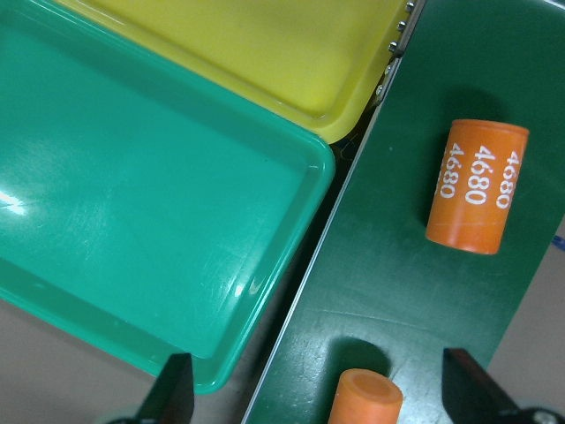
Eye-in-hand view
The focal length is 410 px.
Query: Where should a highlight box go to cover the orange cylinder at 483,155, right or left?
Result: Right
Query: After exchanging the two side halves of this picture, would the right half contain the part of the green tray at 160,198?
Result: Yes
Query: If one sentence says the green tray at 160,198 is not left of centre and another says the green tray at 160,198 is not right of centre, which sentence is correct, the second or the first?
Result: The second
